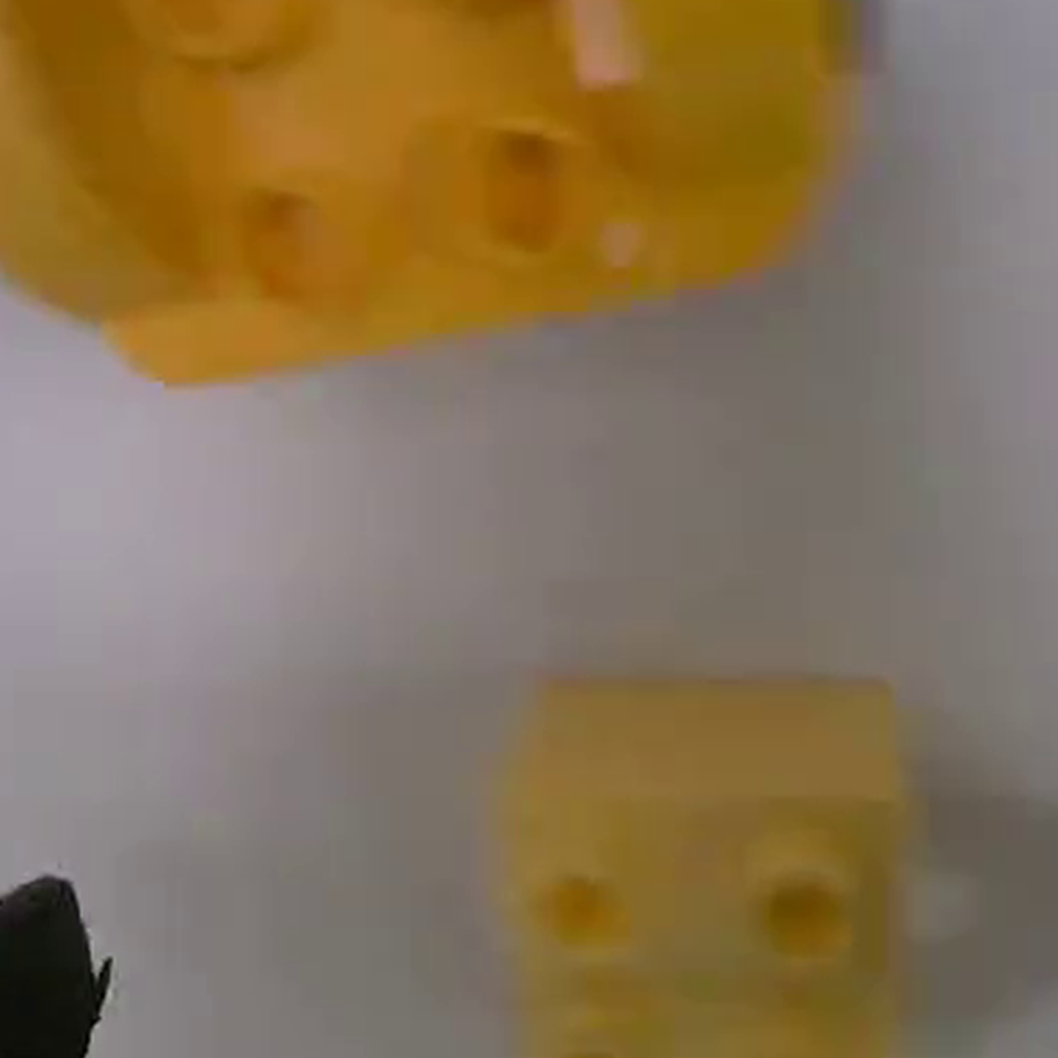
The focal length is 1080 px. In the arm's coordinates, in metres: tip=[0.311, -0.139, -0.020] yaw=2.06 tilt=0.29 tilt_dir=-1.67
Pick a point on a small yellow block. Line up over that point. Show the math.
Small yellow block: pixel (709, 943)
Going straight down, the gripper lands at: (616, 932)
Gap right in the image ≈ 0.010 m
Gap up in the image ≈ 0.006 m
Image right, in the arm's axes = (cos(yaw), sin(yaw)) = (cos(2.06), sin(2.06)) = (-0.470, 0.883)
Image up, in the arm's axes = (-sin(yaw), cos(yaw)) = (-0.883, -0.470)
Move = gap right × image right + gap up × image up = 0.010 × (-0.470, 0.883) + 0.006 × (-0.883, -0.470) = (-0.010, 0.006) m
Goal = tip + move = (0.311, -0.139) + (-0.010, 0.006) = (0.301, -0.133) m
Length of the move = √((-0.010)² + 0.006²) = 0.012 m
Lined up to begin with (within 0.02 m)? 0.012 < 0.02, so yes
